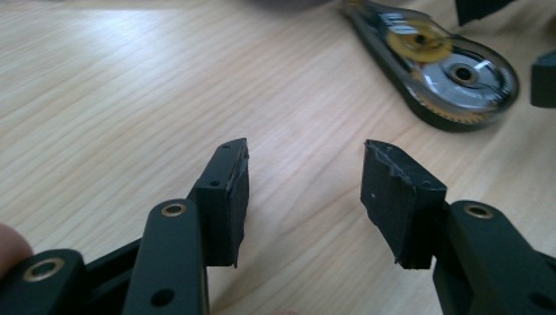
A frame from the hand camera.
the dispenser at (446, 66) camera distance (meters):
0.132
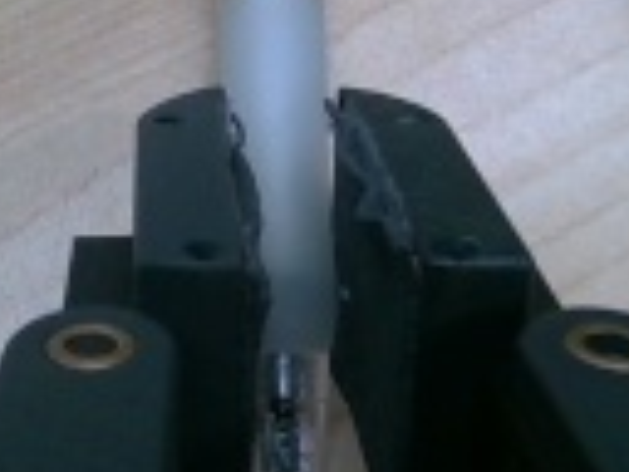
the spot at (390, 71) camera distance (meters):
0.121
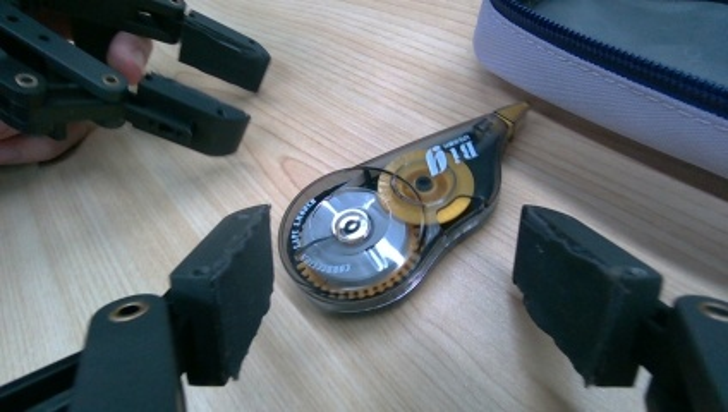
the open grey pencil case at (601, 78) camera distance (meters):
0.100
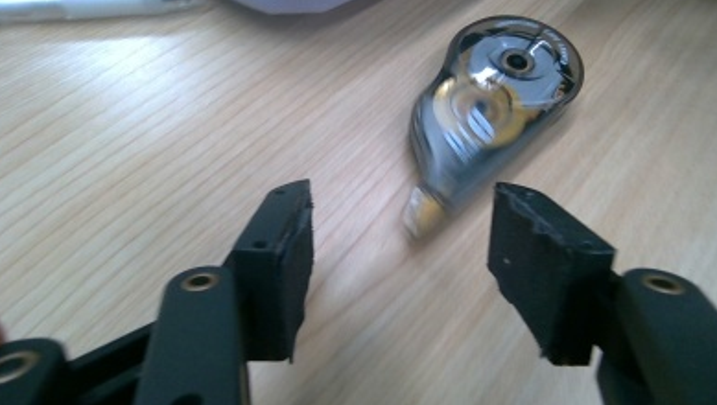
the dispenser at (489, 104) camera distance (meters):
0.133
